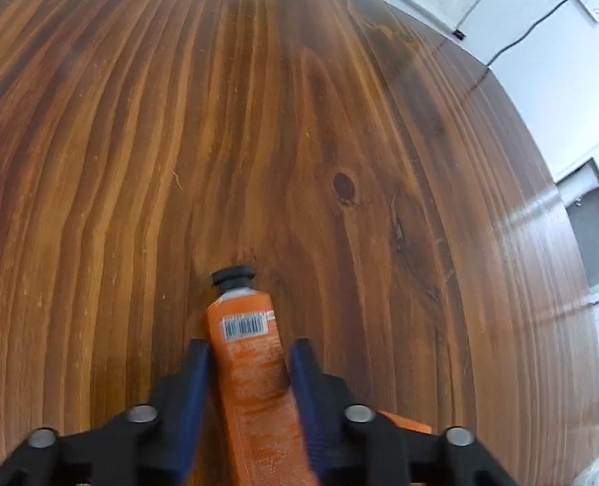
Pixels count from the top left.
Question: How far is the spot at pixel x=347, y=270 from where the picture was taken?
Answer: Close to 6.7 inches.

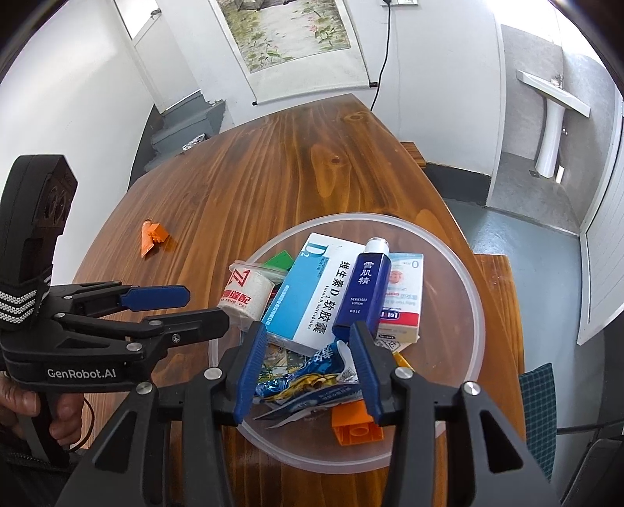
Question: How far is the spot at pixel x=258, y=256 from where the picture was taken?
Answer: Close to 9.5 inches.

